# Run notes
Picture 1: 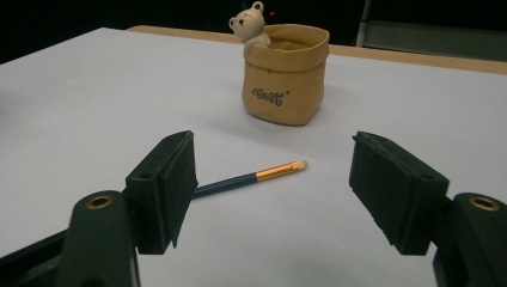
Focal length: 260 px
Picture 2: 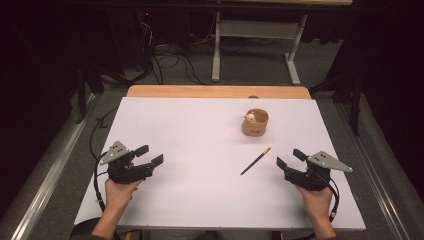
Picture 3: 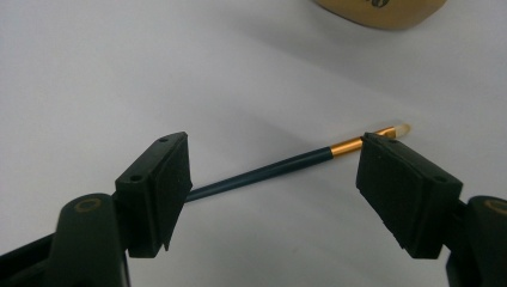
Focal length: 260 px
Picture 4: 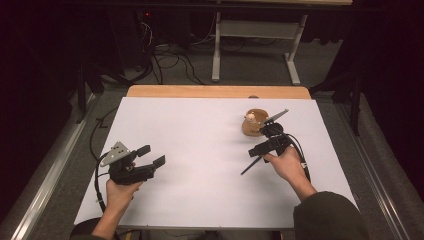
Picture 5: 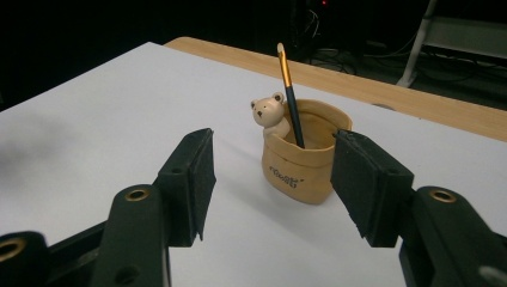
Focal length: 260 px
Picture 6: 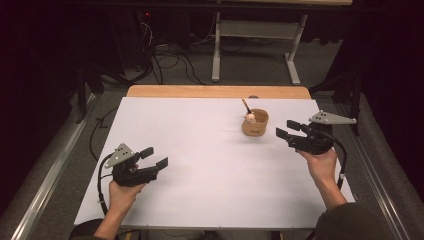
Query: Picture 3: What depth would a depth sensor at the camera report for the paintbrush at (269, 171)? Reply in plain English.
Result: The distance between the lens and the paintbrush at (269, 171) is 5.8 inches.
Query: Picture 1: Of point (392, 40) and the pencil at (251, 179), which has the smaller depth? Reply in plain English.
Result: Between the pencil at (251, 179) and point (392, 40), the nearer to the camera turns out to be the pencil at (251, 179).
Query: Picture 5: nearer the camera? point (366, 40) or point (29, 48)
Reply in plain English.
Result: Of point (366, 40) and point (29, 48), nearest the camera position is point (29, 48).
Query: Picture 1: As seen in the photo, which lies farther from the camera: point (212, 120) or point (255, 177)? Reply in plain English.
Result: From the camera's viewpoint, the farther of point (212, 120) and point (255, 177) is point (212, 120).
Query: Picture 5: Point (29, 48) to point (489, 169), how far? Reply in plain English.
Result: The actual distance between point (29, 48) and point (489, 169) is close to 44.9 inches.
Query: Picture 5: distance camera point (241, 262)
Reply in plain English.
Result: From where the picture was taken, point (241, 262) is about 9.0 inches away.
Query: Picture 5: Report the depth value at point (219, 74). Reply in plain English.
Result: The distance between the camera and point (219, 74) comes out to 18.9 inches.
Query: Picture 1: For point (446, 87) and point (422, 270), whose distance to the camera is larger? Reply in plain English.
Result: Depth comparison of point (446, 87) and point (422, 270): the farther is point (446, 87).
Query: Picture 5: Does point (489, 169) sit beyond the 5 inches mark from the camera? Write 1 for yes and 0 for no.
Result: 1
